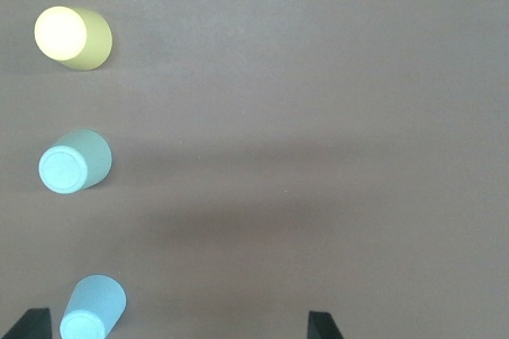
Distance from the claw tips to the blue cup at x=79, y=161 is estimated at 36.6 centimeters.
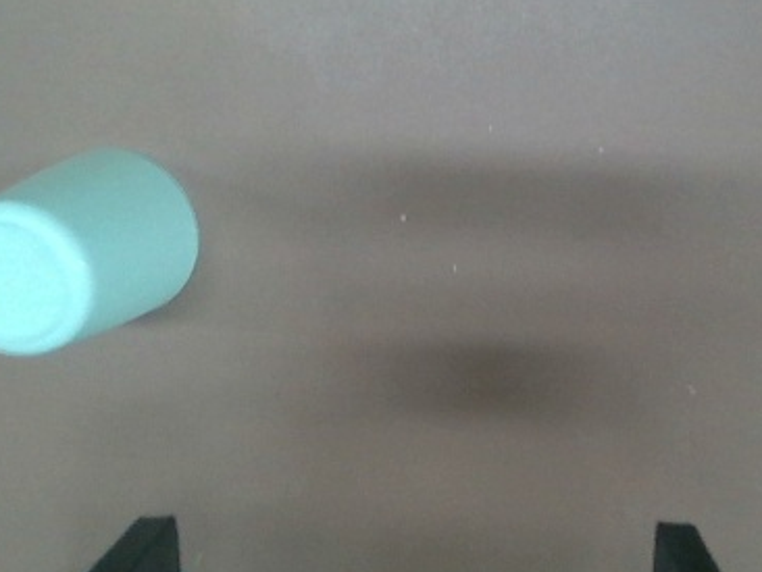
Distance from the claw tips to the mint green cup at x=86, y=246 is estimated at 18.9 centimeters.
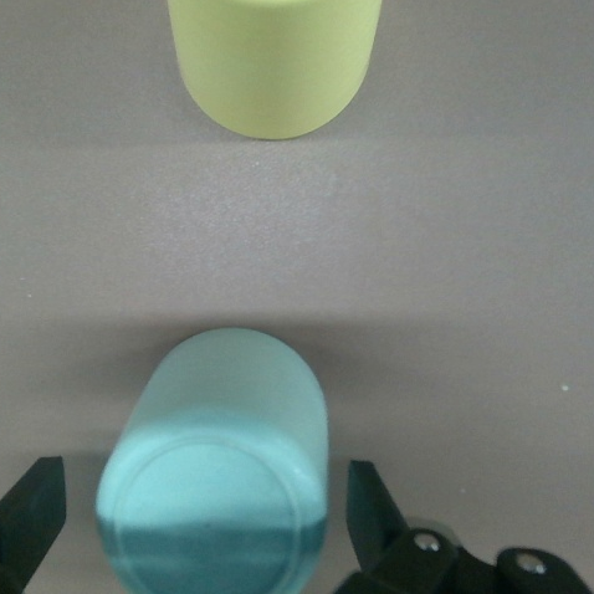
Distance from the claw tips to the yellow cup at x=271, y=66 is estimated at 13.1 centimeters.
